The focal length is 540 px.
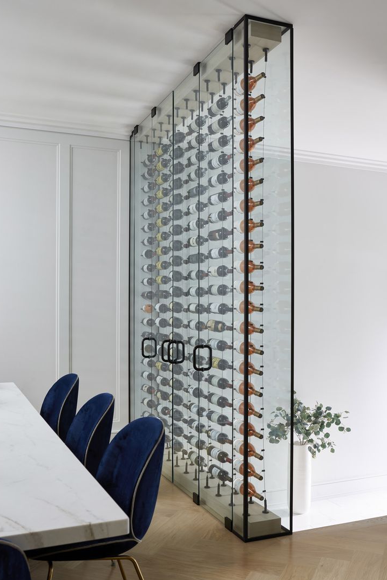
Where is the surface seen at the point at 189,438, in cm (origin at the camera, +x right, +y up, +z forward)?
(-3, -108, 391)

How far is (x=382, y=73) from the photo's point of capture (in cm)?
363

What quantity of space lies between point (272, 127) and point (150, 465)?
2.10 metres

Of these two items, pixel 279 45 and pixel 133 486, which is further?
pixel 279 45

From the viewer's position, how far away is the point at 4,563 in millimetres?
1243

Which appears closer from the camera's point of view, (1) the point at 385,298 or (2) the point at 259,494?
(2) the point at 259,494

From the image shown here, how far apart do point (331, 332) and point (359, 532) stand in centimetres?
238

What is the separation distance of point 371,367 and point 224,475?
283cm

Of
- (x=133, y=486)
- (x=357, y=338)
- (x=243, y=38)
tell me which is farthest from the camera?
(x=357, y=338)

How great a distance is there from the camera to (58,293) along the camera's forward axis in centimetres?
489

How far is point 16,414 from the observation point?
2.83 meters

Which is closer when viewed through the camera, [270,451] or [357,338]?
[270,451]

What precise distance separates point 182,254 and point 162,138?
1070 millimetres

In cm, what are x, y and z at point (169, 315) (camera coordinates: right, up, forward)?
(-19, -20, 424)

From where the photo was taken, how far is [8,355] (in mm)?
4723

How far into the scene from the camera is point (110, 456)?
2261 mm

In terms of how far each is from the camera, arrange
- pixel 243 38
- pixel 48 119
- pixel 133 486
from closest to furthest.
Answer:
pixel 133 486, pixel 243 38, pixel 48 119

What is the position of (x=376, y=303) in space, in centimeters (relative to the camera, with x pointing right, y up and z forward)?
(195, -14, 572)

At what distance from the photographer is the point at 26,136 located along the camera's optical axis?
4.76 m

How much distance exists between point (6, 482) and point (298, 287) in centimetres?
395

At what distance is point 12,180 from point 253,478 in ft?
10.7

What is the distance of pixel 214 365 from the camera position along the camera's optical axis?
3.52 m

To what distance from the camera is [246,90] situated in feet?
10.2
